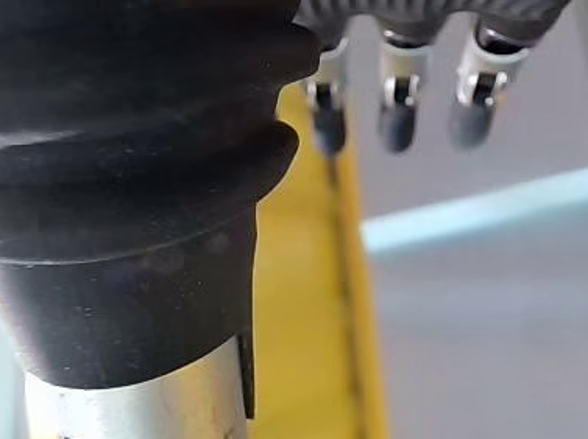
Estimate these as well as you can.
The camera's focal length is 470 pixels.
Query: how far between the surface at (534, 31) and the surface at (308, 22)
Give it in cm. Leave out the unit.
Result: 5.7
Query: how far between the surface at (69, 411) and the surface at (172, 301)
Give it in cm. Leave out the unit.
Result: 2.4
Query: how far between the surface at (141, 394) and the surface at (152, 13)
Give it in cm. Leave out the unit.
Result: 5.1
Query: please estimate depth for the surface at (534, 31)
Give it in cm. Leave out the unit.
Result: 10.2
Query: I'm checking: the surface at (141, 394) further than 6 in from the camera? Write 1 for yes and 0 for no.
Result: 0
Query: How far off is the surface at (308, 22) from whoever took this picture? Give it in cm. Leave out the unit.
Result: 8.3
